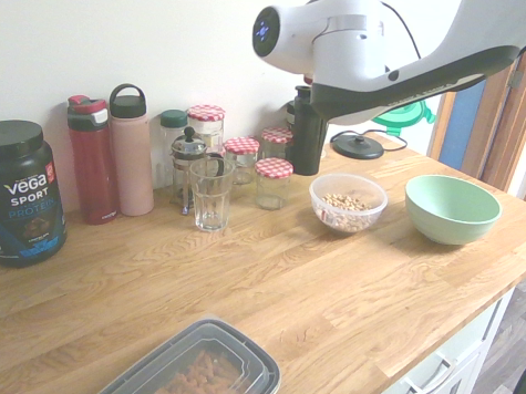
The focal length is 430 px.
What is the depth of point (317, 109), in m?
0.595
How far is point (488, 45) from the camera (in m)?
0.434
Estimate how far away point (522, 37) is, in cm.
42.8
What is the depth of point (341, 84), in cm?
55.7
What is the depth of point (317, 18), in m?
0.573
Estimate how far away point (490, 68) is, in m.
0.451
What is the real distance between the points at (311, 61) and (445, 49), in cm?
21.7
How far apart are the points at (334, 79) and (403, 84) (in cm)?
9.3
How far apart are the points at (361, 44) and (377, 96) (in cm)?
7.6
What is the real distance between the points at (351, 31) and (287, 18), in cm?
8.8
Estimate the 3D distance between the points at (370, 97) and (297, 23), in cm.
14.3
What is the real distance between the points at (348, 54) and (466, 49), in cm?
15.2
